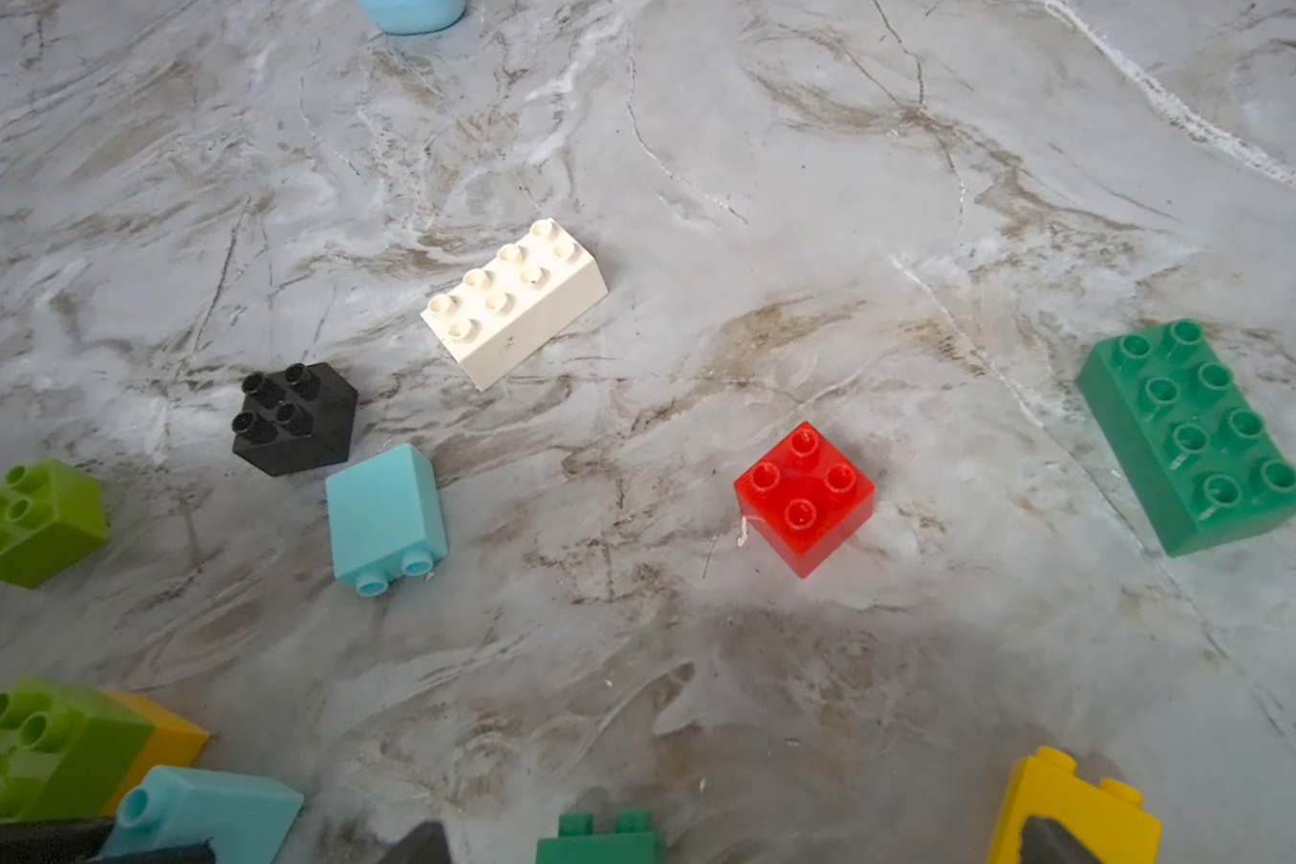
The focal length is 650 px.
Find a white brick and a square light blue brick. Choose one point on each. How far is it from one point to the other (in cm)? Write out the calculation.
White brick: at (518, 301), depth ≈ 24.7 cm
Square light blue brick: at (383, 497), depth ≈ 22.1 cm
Difference across the image ≈ 7.9 cm
Depth difference = 24.7 − 22.1 = 2.6 cm
Distance = √(difference across the image² + depth difference²) = √(7.9² + 2.6²) = 8.3 cm
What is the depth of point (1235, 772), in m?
0.169
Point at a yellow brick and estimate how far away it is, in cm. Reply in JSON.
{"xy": [1101, 813], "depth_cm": 15.6}
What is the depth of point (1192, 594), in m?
0.189
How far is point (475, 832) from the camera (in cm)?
18.7
